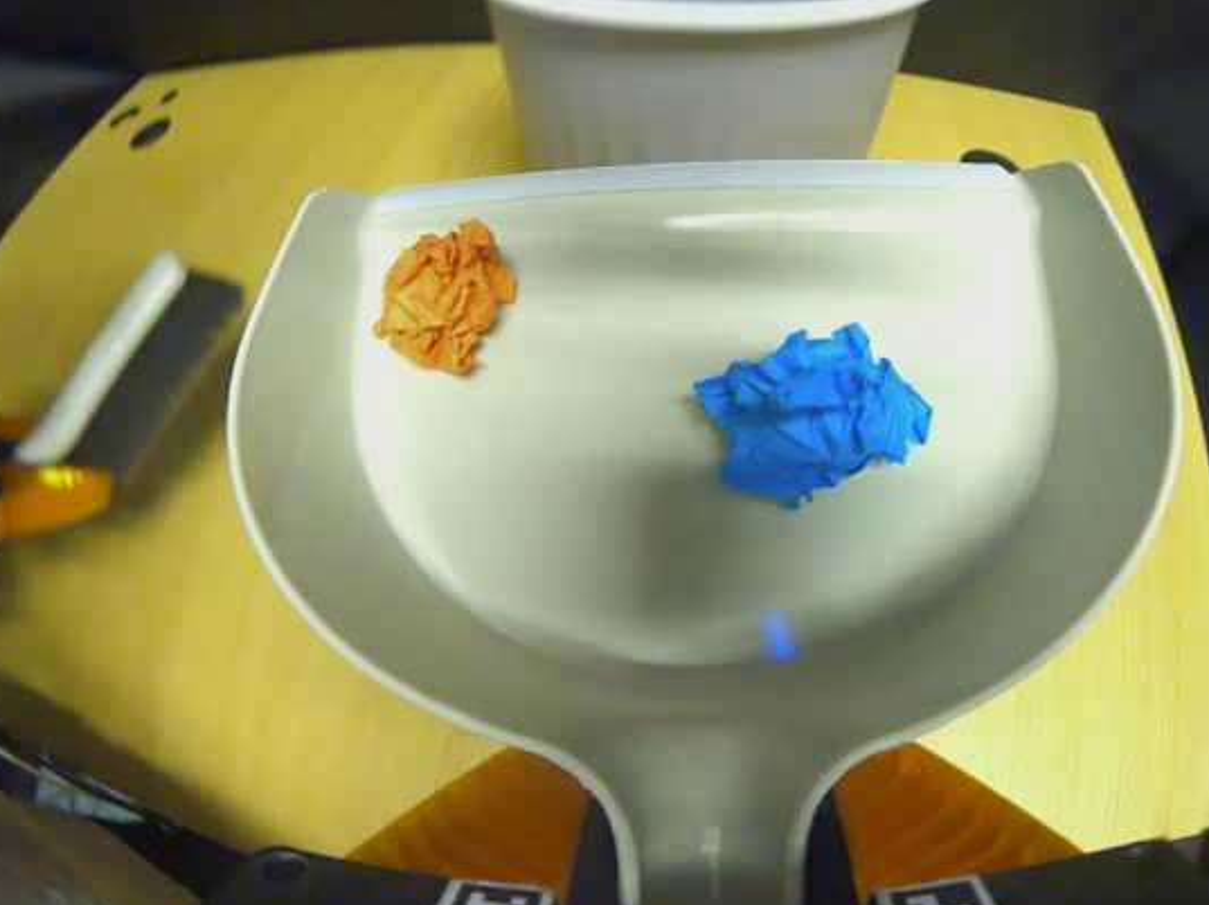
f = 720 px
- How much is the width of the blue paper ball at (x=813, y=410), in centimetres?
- Best guess: 4.9 cm.
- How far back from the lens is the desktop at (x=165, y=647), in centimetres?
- Roughly 31.6 cm.
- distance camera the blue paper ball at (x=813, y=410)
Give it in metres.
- Approximately 0.173 m.
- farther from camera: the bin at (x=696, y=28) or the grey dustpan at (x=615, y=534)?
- The bin, by depth.
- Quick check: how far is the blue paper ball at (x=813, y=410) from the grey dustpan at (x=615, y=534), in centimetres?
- About 5.9 cm, straight-line.
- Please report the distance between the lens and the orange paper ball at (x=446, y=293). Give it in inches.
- Approximately 7.3 in.
